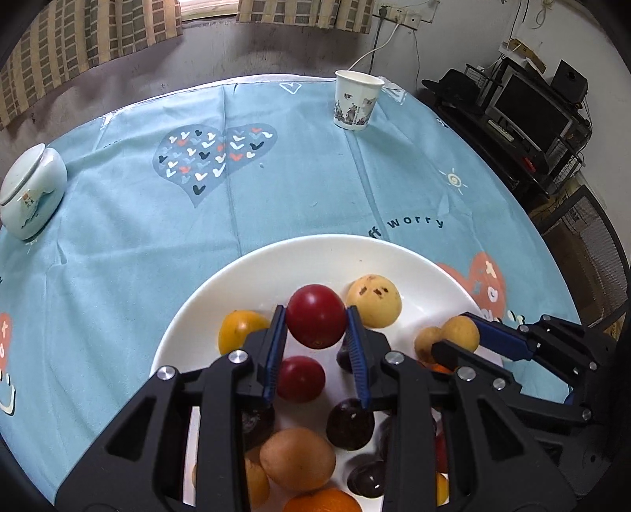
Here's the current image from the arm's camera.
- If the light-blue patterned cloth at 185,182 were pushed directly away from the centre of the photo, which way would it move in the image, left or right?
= left
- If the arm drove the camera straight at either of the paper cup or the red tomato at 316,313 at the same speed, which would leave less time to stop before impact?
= the red tomato
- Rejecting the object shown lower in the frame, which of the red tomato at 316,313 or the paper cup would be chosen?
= the paper cup
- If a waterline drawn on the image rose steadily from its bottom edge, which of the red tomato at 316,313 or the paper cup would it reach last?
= the paper cup
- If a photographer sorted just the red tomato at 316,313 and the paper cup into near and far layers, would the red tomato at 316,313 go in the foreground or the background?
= the foreground
